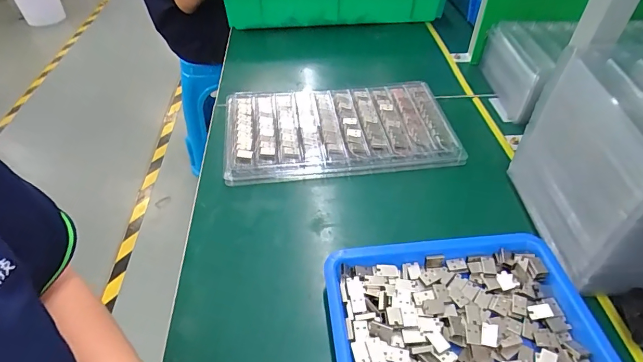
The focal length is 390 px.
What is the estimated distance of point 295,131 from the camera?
51.4 centimetres

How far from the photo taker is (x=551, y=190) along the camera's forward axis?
1.218 ft

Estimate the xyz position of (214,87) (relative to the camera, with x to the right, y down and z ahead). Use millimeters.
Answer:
(-356, -311, 1315)

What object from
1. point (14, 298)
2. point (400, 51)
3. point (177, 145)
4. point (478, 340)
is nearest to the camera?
point (14, 298)

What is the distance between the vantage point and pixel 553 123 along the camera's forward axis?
418 millimetres

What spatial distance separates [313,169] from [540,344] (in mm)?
287

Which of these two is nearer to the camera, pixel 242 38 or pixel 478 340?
pixel 478 340

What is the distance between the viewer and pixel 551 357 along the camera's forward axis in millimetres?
318

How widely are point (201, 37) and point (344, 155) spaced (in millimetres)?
805

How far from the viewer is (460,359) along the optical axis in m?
0.32

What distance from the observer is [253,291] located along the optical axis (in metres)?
0.38

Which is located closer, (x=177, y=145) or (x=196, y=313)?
(x=196, y=313)

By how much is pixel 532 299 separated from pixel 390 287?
127 mm

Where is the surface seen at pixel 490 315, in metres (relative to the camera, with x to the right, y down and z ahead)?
(0.148, 0.118, 0.345)

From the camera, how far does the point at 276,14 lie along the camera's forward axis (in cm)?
76.8

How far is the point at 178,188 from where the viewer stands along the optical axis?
175.5cm

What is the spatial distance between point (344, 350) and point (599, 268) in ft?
0.74

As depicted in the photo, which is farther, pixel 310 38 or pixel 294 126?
pixel 310 38

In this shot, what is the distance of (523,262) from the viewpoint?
0.37 meters

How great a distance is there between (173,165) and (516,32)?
4.790 feet

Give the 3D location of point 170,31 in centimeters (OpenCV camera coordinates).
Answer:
(-45.1, -44.8, 118.2)

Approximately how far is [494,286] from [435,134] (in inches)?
8.46

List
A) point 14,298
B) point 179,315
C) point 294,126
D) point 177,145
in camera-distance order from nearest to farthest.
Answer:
point 14,298
point 179,315
point 294,126
point 177,145
